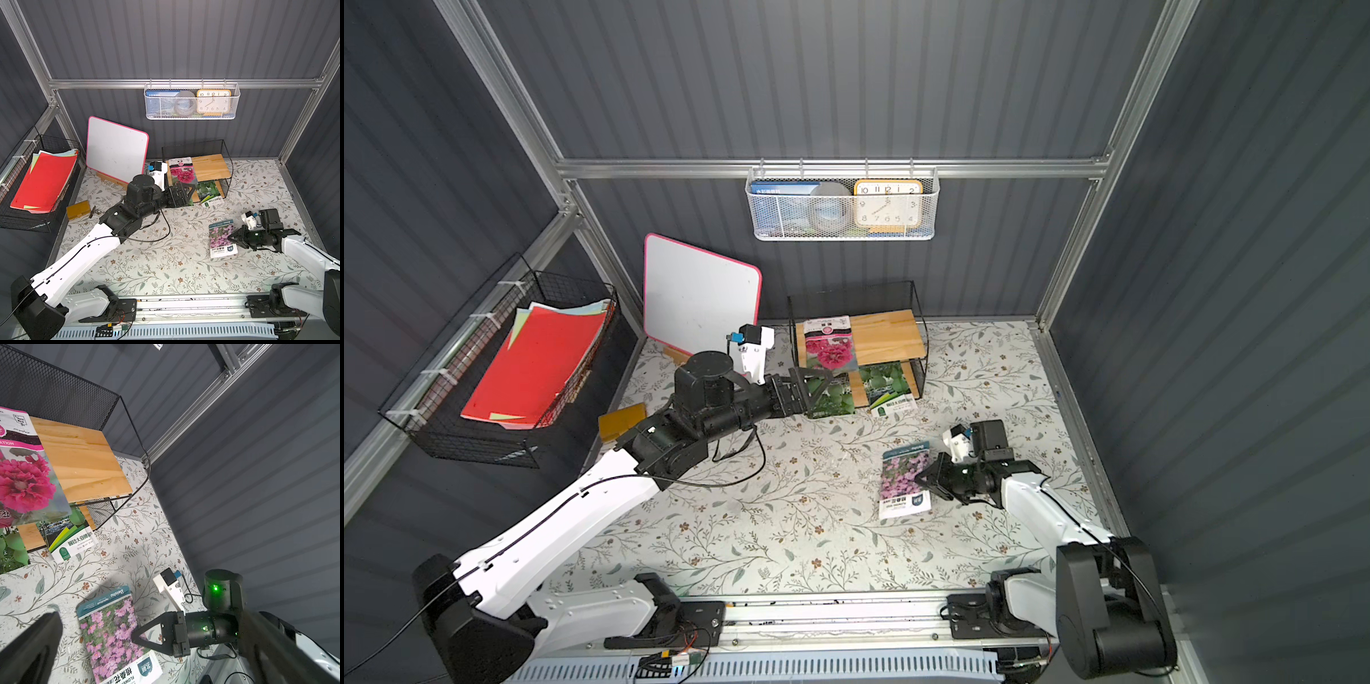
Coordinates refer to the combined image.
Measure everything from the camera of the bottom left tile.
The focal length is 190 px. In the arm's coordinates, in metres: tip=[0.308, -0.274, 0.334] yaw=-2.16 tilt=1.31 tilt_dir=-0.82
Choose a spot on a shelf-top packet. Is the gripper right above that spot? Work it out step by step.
Shelf-top packet: pixel (0, 462)
Going straight down, the gripper lands at: (0, 674)
Error right in the picture: about -0.119 m
Error up in the picture: about 0.177 m
Picture right, in the arm's axes = (cos(yaw), sin(yaw)) = (cos(-2.16), sin(-2.16)) = (-0.556, -0.831)
Picture up, in the arm's axes = (-sin(yaw), cos(yaw)) = (0.831, -0.556)
Move = error right * picture right + error up * picture up = -0.119 * (-0.556, -0.831) + 0.177 * (0.831, -0.556) = (0.213, 0.000) m
Goal = tip + move = (0.308, -0.274) + (0.213, 0.000) = (0.521, -0.274) m
Distance to move = sqrt(0.213^2 + 0.000^2) = 0.213 m
Lined up (within 0.02 m)? 0.213 >= 0.02, so no
